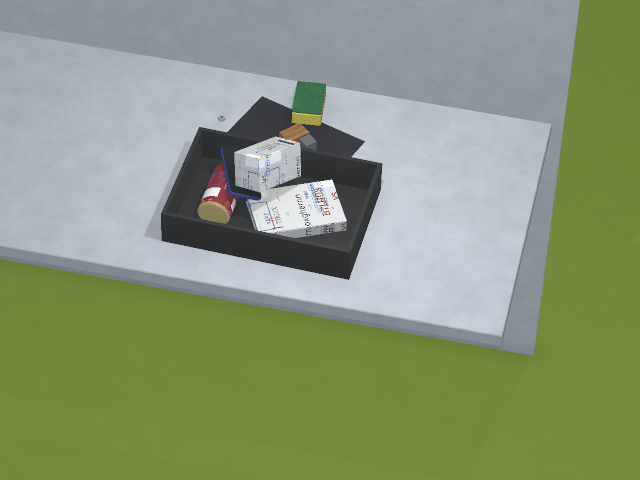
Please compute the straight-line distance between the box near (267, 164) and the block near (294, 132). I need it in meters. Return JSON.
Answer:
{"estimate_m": 0.26}
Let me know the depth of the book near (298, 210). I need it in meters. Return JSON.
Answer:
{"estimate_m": 4.91}
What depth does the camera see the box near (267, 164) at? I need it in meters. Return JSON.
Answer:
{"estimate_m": 4.84}
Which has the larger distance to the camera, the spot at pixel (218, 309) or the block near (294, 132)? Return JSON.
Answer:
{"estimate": "spot at pixel (218, 309)"}
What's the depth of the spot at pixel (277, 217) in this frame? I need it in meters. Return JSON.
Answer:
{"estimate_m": 4.89}
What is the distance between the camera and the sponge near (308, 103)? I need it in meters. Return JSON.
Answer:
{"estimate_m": 5.12}
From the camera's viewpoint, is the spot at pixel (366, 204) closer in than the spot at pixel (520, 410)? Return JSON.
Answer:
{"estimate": true}
